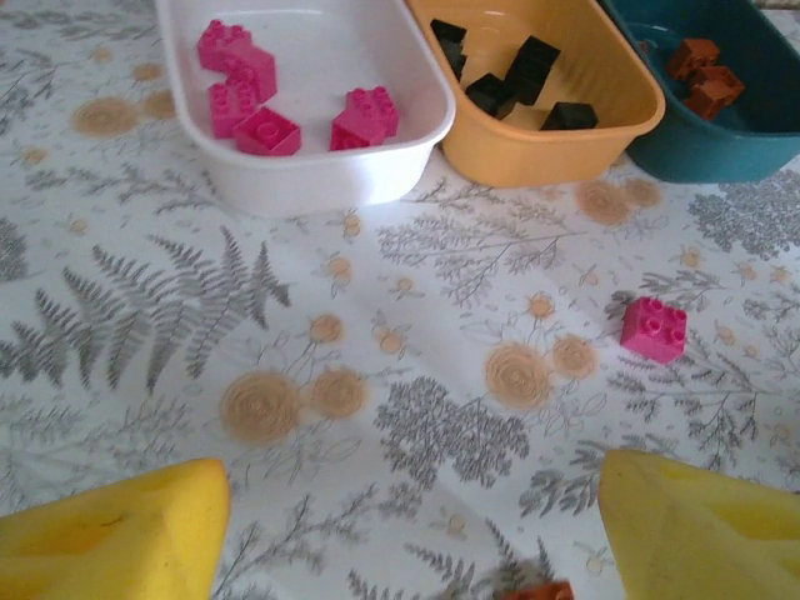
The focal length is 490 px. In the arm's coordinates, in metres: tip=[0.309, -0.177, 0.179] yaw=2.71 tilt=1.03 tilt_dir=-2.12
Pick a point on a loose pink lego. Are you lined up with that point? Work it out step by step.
Loose pink lego: pixel (654, 326)
Going straight down, the gripper lands at: (347, 557)
Error right in the picture ≈ 0.180 m
Error up in the picture ≈ 0.125 m
Picture right, in the arm's axes = (cos(yaw), sin(yaw)) = (cos(2.71), sin(2.71)) = (-0.908, 0.418)
Picture up, in the arm's axes = (-sin(yaw), cos(yaw)) = (-0.418, -0.908)
Move = error right × picture right + error up × picture up = 0.180 × (-0.908, 0.418) + 0.125 × (-0.418, -0.908) = (-0.216, -0.038) m
New position = tip + move = (0.309, -0.177) + (-0.216, -0.038) = (0.093, -0.215) m
Distance to move = √((-0.216)² + (-0.038)²) = 0.219 m
Lined up (within 0.02 m)? 0.219 ≥ 0.02, so no
